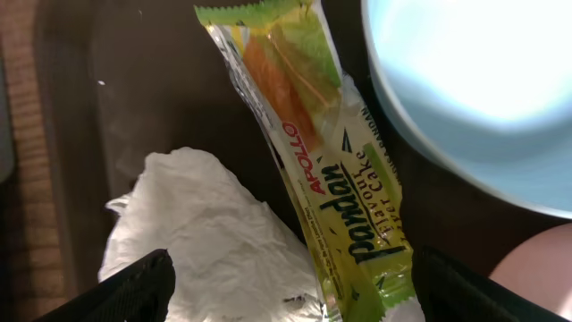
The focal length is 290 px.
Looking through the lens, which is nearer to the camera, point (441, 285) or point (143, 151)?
point (441, 285)

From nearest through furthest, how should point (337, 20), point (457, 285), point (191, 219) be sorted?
point (457, 285)
point (191, 219)
point (337, 20)

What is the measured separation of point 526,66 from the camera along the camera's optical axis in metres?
0.118

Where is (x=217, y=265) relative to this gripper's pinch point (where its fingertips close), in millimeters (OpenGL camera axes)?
(-24, -3, -6)

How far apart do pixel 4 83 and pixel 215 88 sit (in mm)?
106

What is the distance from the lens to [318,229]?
110mm

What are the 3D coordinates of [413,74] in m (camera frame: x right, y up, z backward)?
(0.053, 0.037, -0.122)

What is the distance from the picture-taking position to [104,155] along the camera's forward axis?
0.430ft

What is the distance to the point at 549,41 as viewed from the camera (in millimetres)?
118

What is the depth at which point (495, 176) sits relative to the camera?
10.4 cm

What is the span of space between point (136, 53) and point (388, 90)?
115 millimetres

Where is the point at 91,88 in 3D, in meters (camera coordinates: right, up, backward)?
(-0.091, 0.034, -0.133)

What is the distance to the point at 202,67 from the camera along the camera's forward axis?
130 mm

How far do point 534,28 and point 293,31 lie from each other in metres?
0.100

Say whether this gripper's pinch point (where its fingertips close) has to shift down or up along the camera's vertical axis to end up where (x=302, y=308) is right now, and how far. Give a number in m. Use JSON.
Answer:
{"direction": "down", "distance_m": 0.021}

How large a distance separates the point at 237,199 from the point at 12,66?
0.442 feet

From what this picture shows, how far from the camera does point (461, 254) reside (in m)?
0.117

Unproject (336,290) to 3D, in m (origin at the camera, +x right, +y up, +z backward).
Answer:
(0.018, -0.048, -0.109)

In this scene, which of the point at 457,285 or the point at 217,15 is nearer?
the point at 457,285

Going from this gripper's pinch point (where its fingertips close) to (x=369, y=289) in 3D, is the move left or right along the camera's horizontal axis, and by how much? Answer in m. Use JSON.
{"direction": "right", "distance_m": 0.032}

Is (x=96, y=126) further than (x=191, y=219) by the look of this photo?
Yes

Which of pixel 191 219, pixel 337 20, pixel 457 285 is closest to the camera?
pixel 457 285

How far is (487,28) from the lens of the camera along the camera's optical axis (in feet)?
0.395

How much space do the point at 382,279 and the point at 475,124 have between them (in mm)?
74

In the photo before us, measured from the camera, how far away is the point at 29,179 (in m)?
0.136

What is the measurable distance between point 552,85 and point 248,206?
0.432 ft

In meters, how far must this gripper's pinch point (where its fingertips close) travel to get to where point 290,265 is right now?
0.014
